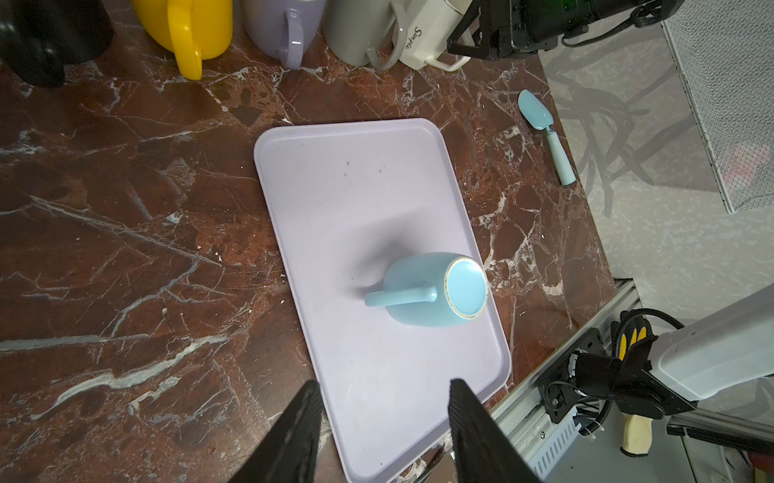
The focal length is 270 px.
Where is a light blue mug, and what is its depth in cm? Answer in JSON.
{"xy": [433, 292], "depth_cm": 25.9}
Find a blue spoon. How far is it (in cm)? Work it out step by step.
Position in the image: (533, 109)
Opposite edges: (523, 90), (574, 181)
Apparent size = √((574 − 523)² + (181 − 90)²) = 104 px
True size ≈ 20.6 cm
Distance from the camera = focal length × true size / apparent size = 270 × 20.6 / 104 = 53.5 cm
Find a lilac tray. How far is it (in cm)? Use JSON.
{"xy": [364, 200], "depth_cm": 34.8}
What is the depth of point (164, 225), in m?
0.25
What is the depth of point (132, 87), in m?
0.26
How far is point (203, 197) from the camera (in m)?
0.27
